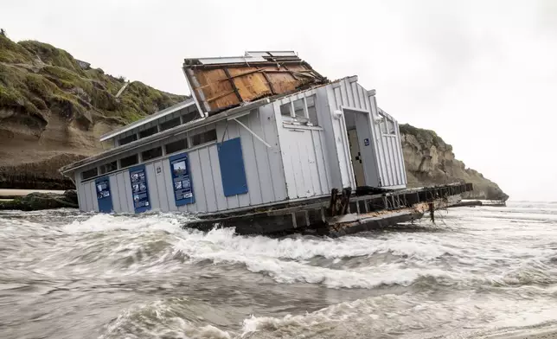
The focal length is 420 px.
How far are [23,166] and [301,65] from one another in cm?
1930

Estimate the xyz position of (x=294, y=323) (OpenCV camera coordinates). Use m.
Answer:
(0.15, 1.45, 3.96)

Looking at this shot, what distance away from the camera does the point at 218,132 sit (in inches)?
549

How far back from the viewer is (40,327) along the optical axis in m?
3.72

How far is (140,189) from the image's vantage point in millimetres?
16641

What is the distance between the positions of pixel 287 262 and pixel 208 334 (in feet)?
12.5

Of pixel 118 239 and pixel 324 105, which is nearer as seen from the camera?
pixel 118 239

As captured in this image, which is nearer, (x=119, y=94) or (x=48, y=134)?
(x=48, y=134)

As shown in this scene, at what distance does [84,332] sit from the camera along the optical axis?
3.54 m

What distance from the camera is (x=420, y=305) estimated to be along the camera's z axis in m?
4.63

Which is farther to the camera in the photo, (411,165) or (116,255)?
(411,165)

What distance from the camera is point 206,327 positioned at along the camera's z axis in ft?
12.1

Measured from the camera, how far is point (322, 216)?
10.2m

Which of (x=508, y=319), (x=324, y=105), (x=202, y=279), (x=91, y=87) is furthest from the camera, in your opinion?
(x=91, y=87)

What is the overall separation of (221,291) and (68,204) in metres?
20.3

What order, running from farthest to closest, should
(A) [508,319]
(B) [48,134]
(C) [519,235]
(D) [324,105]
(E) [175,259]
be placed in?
(B) [48,134]
(D) [324,105]
(C) [519,235]
(E) [175,259]
(A) [508,319]

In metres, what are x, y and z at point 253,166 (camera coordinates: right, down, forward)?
(-0.78, -0.10, 13.27)

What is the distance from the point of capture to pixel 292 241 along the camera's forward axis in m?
9.29

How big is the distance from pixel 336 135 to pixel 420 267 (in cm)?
826

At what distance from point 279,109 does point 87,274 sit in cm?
798

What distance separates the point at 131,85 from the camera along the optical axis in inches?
2000

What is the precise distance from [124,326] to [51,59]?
4687 cm

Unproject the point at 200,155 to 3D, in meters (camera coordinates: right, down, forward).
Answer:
(-2.67, -0.49, 14.32)
